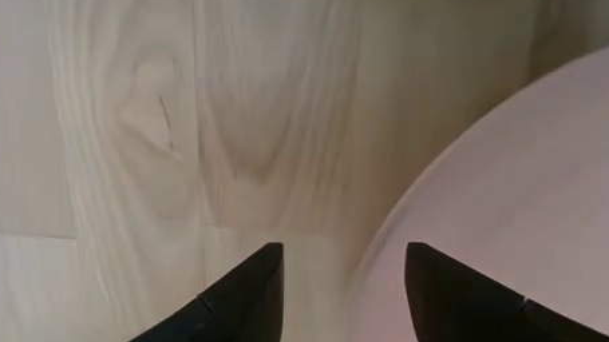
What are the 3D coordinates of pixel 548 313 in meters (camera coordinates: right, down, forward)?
(0.039, 0.023, 0.068)

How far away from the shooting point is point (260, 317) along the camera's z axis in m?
0.076

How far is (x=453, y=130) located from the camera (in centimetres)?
12.6

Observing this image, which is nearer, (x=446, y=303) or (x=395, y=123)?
(x=446, y=303)

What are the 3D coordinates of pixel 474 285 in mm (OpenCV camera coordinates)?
(31, 21, 79)

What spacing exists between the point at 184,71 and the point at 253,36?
2.3 centimetres

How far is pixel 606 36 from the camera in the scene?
115mm

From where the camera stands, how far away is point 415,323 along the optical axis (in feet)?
0.333

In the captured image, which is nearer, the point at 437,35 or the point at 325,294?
the point at 437,35

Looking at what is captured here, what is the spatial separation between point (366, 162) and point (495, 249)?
0.050 metres

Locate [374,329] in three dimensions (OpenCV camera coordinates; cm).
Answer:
(2.4, 5.4, 14.5)

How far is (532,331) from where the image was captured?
61 mm

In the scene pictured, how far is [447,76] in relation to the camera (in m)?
0.122

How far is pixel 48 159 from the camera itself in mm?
142

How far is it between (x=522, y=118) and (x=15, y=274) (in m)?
0.179

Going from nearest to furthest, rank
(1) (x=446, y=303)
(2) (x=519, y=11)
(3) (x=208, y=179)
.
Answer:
1. (1) (x=446, y=303)
2. (2) (x=519, y=11)
3. (3) (x=208, y=179)

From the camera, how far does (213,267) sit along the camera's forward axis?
14.6cm

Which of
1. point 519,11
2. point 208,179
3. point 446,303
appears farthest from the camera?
point 208,179

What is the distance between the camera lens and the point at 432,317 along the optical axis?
90mm

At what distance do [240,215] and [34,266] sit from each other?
3.18 inches

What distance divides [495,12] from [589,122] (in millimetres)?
41

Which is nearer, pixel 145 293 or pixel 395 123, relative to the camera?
pixel 395 123

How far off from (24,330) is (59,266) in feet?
0.115
